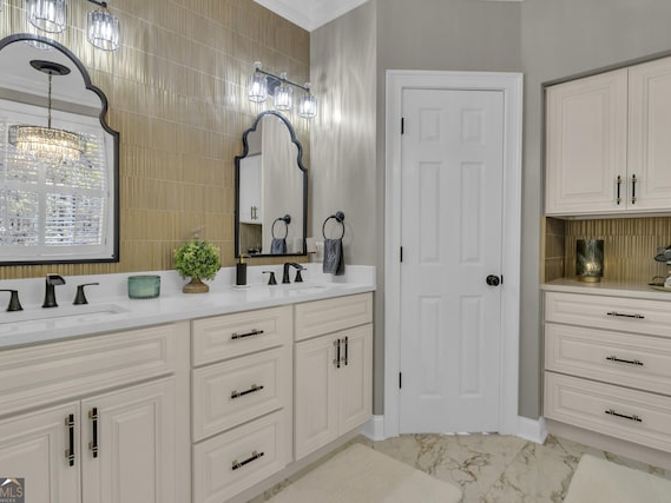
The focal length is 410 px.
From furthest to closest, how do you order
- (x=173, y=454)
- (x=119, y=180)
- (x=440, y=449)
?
1. (x=440, y=449)
2. (x=119, y=180)
3. (x=173, y=454)

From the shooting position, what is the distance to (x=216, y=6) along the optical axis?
238cm

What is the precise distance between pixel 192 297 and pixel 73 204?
2.21 feet

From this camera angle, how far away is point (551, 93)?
254 cm

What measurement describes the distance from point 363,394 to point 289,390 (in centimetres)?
63

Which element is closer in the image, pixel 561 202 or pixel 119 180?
pixel 119 180

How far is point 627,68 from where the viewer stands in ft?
7.59

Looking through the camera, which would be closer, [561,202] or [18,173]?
[18,173]

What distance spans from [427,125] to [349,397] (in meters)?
1.70

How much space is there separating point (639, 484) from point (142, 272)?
2.70m

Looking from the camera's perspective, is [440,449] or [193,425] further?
[440,449]

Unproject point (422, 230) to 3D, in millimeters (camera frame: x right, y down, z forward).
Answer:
(540, -131, 2561)

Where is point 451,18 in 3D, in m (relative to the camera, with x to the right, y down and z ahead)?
(0.70, -1.43, 2.53)

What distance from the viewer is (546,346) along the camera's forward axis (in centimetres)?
255

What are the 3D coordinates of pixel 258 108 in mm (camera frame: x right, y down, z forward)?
(-491, -911, 2617)

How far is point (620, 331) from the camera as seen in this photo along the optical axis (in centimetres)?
232

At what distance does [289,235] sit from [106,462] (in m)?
1.70

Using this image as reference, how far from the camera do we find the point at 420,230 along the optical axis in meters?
2.56

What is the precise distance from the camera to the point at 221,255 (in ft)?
7.92

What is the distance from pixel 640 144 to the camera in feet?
7.50

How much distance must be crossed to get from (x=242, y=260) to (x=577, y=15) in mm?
2407

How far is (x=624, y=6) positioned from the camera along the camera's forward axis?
2246mm

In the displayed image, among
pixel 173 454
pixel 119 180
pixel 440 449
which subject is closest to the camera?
pixel 173 454
